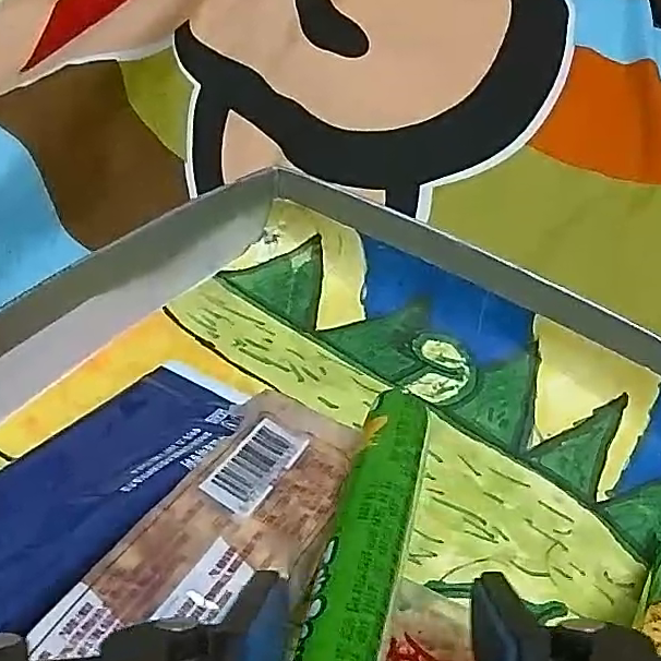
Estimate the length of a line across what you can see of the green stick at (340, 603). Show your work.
Real span ≈ 1.7 cm
Opposite edges: (306, 596), (387, 615)
Span in the image = √((387 − 306)² + (615 − 596)²) = 83 px
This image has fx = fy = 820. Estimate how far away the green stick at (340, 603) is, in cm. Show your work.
Distance = focal length × real span ÷ span in the image = 820 × 1.7 ÷ 83 = 16.8 cm
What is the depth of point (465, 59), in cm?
38.5
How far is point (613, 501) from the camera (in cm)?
26.7
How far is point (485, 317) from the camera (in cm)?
31.0
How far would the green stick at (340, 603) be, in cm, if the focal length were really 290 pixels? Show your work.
Distance = focal length × real span ÷ span in the image = 290 × 1.7 ÷ 83 = 5.9 cm
